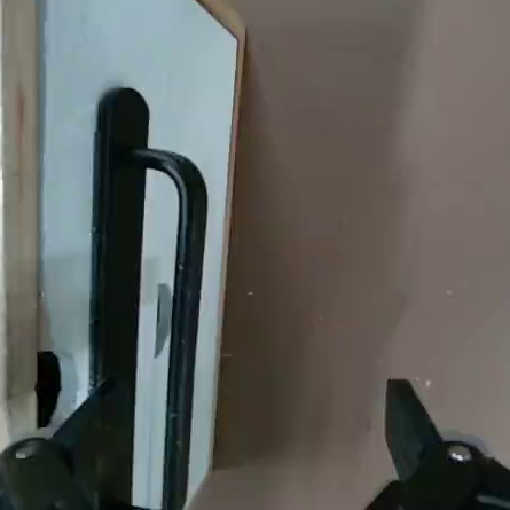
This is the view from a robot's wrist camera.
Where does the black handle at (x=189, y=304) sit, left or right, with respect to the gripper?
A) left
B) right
A
